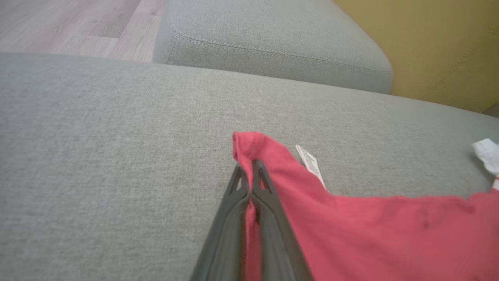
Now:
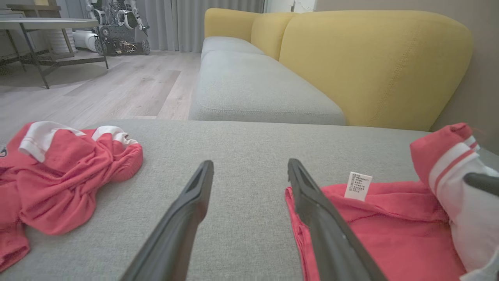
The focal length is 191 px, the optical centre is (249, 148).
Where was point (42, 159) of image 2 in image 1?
out of view
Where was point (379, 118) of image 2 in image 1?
[443, 87]
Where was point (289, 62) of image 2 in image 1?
out of view
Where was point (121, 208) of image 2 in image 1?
out of view
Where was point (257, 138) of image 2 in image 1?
[290, 135]
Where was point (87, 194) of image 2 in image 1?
out of view
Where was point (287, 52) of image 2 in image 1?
out of view
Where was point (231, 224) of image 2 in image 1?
out of view
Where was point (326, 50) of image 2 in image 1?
out of view
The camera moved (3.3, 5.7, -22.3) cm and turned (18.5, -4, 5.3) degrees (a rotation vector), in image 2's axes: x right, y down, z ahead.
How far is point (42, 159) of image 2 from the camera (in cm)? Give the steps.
Match in image 1: out of view, so can't triangulate
Depth: about 19.4 cm
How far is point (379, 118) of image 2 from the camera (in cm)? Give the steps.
Match in image 1: (443, 87)
Lens distortion: too large to triangulate
Depth: about 65.5 cm
